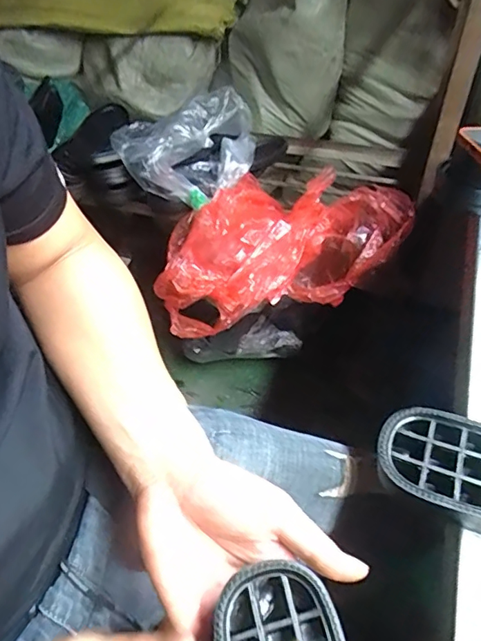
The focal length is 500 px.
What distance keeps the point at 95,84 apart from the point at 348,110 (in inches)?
24.23

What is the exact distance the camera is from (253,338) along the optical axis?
1.13 meters

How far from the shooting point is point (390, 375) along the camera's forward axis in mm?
1084

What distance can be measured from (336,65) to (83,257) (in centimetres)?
91.7

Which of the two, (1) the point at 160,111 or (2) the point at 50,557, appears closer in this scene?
(2) the point at 50,557

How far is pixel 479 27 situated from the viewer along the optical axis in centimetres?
56.5

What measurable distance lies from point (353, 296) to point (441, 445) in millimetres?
703

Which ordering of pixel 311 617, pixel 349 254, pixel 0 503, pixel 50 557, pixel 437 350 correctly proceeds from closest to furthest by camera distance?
pixel 311 617
pixel 0 503
pixel 50 557
pixel 349 254
pixel 437 350

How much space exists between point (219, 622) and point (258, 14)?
1.14 metres

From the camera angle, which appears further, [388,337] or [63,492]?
[388,337]

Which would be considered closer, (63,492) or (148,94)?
(63,492)

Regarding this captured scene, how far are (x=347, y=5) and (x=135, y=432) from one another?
3.658 ft

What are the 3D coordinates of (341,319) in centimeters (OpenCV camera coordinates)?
(22.0, -0.2, 108.7)

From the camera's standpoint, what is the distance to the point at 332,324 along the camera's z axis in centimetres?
110.8

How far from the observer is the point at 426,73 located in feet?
3.38

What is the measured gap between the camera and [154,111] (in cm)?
118.4

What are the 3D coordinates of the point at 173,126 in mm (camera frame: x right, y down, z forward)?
(-121, -348, 890)

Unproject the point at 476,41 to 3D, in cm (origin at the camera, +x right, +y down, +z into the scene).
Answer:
(26.7, -31.7, 56.2)

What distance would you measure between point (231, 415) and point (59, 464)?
232 millimetres

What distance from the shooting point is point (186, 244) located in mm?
859

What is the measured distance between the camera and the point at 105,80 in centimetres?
118.7

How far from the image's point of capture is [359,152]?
1.06 metres

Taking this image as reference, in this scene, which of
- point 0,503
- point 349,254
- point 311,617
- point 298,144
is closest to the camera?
point 311,617
